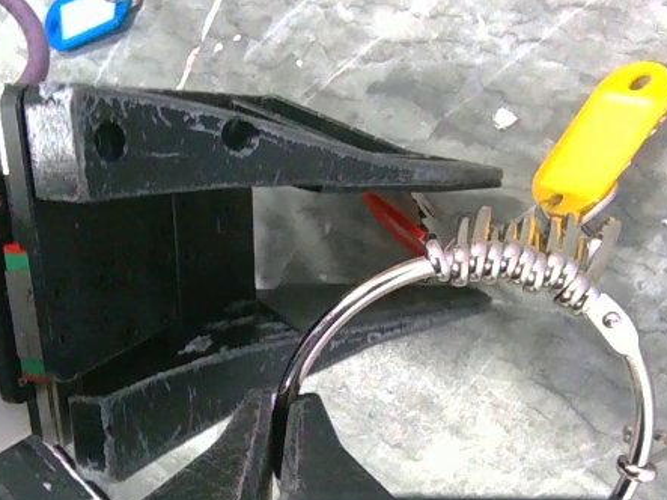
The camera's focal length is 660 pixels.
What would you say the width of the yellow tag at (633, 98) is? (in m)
0.018
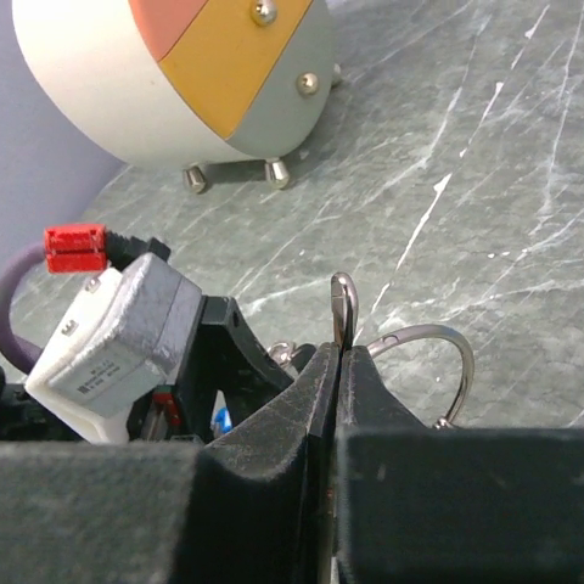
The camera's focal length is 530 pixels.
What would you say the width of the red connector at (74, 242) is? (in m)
0.019
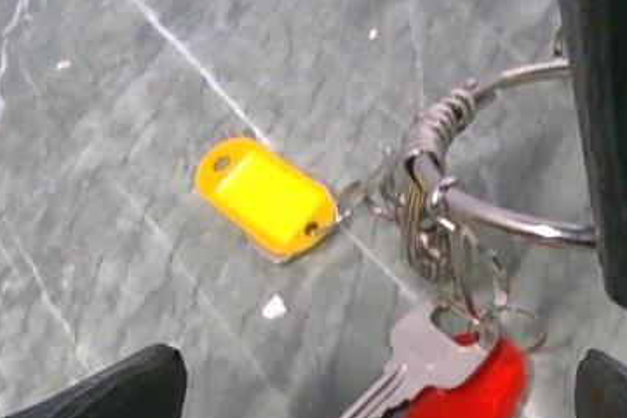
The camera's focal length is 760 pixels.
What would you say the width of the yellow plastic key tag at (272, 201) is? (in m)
0.021
